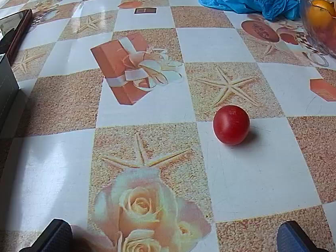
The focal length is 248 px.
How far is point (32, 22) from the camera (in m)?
0.27
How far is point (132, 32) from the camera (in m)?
0.23
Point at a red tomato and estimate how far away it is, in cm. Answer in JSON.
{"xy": [231, 124], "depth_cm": 13.4}
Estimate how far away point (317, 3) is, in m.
0.20
